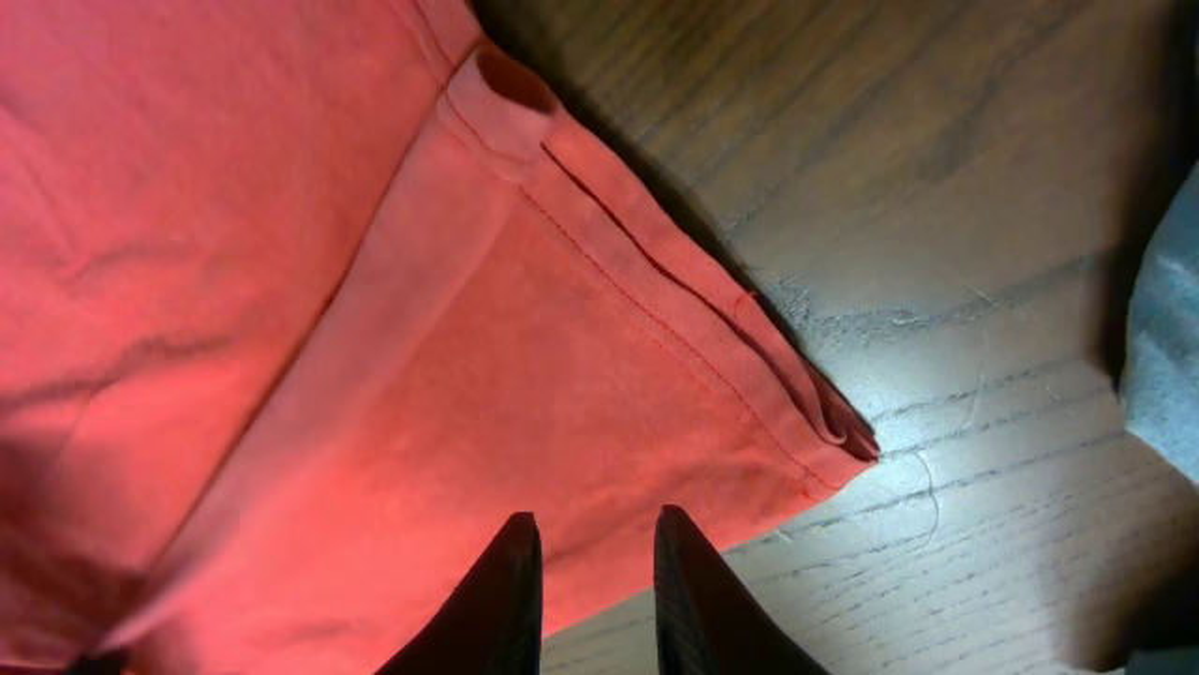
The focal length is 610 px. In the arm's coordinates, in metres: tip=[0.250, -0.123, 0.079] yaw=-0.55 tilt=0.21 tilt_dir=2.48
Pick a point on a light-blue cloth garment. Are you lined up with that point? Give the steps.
Light-blue cloth garment: pixel (1158, 387)
Going straight down, the gripper lands at: (661, 331)
Error right in the image ≈ 0.112 m
Error up in the image ≈ 0.007 m (as if seen from straight overhead; perspective puts the point's pixel below the landing spot)
Image right, in the arm's axes = (cos(yaw), sin(yaw)) = (cos(-0.55), sin(-0.55)) = (0.853, -0.523)
Image up, in the arm's axes = (-sin(yaw), cos(yaw)) = (0.523, 0.853)
Move = error right · image right + error up · image up = 0.112 · (0.853, -0.523) + 0.007 · (0.523, 0.853) = (0.099, -0.053) m
New position = tip + move = (0.250, -0.123) + (0.099, -0.053) = (0.349, -0.176) m
Length of the move = √(0.099² + (-0.053)²) = 0.112 m
Lined up (within 0.02 m)? 0.112 ≥ 0.02, so no
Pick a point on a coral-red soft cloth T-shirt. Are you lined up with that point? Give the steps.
Coral-red soft cloth T-shirt: pixel (377, 330)
Going straight down, the gripper lands at: (661, 331)
Error right in the image ≈ -0.095 m
Error up in the image ≈ -0.010 m
Image right, in the arm's axes = (cos(yaw), sin(yaw)) = (cos(-0.55), sin(-0.55)) = (0.853, -0.523)
Image up, in the arm's axes = (-sin(yaw), cos(yaw)) = (0.523, 0.853)
Move = error right · image right + error up · image up = -0.095 · (0.853, -0.523) + (-0.010) · (0.523, 0.853) = (-0.086, 0.041) m
New position = tip + move = (0.250, -0.123) + (-0.086, 0.041) = (0.164, -0.082) m
Length of the move = √((-0.086)² + 0.041²) = 0.095 m
Lined up (within 0.02 m)? 0.095 ≥ 0.02, so no
